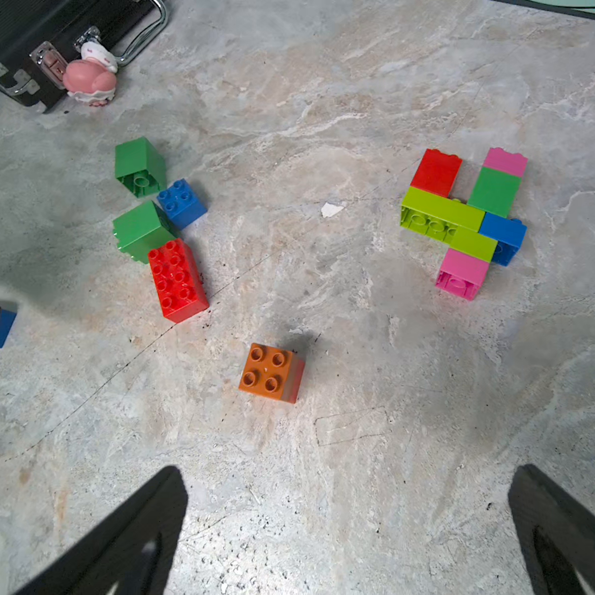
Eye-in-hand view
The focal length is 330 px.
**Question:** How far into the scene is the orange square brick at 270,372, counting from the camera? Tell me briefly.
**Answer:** About 22.9 cm.

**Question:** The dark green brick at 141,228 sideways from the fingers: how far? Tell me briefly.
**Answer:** Just about 17.9 cm to the left.

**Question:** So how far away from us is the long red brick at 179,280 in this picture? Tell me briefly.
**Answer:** It's about 28.4 cm away.

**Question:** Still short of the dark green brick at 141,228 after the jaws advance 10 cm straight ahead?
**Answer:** Yes.

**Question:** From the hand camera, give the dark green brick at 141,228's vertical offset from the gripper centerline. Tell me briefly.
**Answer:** Offset is 0.4 cm up.

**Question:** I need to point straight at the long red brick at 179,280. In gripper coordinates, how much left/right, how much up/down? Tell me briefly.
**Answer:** Shift 13.9 cm to the left and 2.9 cm down.

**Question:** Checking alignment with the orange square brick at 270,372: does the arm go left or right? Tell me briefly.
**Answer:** left

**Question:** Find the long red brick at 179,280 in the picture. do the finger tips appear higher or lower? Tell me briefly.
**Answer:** The finger tips are lower in the picture.

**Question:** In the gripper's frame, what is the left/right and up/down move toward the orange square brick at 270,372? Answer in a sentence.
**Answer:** Move the gripper 4.9 cm to the left and 5.9 cm down.

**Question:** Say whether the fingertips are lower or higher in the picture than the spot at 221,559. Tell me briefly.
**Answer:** In the picture, the fingertips appear higher than the spot at 221,559.

